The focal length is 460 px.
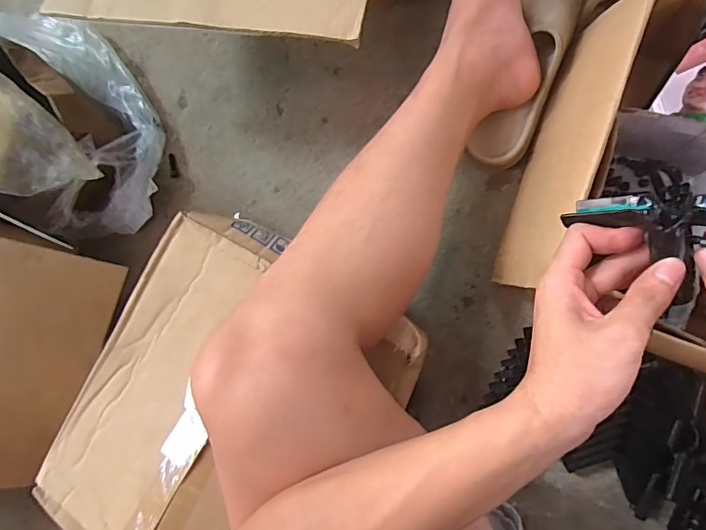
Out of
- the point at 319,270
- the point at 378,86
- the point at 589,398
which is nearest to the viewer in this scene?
the point at 589,398

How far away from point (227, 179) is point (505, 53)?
1.156 ft

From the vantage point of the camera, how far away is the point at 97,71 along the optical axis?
1.913 feet

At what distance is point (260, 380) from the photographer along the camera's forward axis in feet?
1.004

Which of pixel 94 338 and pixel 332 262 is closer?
pixel 332 262

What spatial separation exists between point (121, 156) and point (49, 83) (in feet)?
0.348

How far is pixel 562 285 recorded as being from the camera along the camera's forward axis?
281mm

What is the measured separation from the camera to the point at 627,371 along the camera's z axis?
9.79 inches

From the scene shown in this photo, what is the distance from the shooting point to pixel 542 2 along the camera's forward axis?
45.7cm

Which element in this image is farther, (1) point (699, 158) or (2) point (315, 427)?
(1) point (699, 158)

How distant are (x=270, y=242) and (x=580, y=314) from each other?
0.955 ft

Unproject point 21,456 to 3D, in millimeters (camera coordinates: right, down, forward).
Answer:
(-361, 209, 530)

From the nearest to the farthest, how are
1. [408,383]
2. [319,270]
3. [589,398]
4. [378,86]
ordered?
1. [589,398]
2. [319,270]
3. [408,383]
4. [378,86]

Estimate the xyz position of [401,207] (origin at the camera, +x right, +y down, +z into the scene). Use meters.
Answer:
(0.042, -0.049, 0.383)

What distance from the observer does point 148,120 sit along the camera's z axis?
577 millimetres

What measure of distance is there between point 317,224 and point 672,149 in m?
0.382

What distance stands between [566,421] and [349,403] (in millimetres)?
144

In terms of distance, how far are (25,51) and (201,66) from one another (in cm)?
18.7

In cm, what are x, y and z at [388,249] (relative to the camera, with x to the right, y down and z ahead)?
(3.0, -1.3, 37.5)

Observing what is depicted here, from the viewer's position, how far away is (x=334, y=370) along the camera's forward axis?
0.329 meters

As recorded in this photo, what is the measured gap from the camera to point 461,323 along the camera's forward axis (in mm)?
527

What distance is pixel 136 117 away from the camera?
0.573m

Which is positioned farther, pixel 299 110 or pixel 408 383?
pixel 299 110
